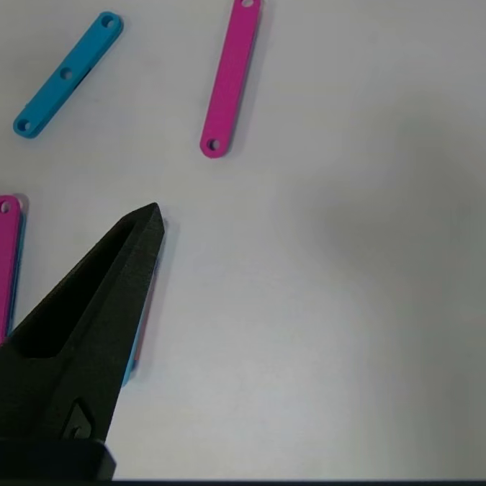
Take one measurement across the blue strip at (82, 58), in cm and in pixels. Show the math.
Real size ≈ 11.8 cm
Edges: (20, 135), (117, 15)
Size in the image = sqrt((117 - 20)^2 + (135 - 15)^2) = 154 px
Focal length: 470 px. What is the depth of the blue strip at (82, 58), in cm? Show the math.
Distance from the camera = focal length * real size / size in the image = 470 * 11.8 / 154 = 36.0 cm
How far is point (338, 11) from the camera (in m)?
0.356
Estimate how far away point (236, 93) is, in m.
0.338
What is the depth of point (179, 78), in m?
0.356
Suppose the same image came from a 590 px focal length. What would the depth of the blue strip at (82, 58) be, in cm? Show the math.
Distance from the camera = focal length * real size / size in the image = 590 * 11.8 / 154 = 45.2 cm
